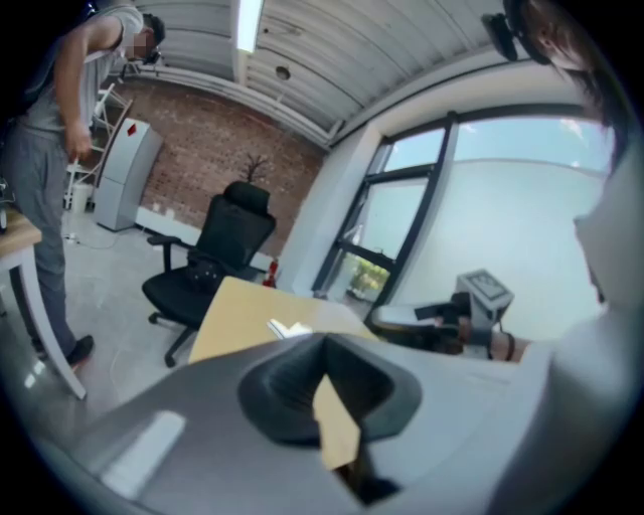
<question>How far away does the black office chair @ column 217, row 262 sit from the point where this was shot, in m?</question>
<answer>The black office chair @ column 217, row 262 sits about 0.936 meters away.</answer>
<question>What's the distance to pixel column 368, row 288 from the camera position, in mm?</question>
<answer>1411 millimeters, roughly.</answer>
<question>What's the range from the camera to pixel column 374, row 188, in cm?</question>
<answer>It's roughly 165.6 centimeters from the lens.</answer>
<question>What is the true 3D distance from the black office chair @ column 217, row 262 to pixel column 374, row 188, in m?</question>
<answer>Roughly 1.746 meters in a straight line.</answer>
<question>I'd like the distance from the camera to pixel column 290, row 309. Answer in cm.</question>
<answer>The depth is 54.8 centimeters.</answer>
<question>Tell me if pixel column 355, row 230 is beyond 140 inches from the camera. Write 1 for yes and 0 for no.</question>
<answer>0</answer>
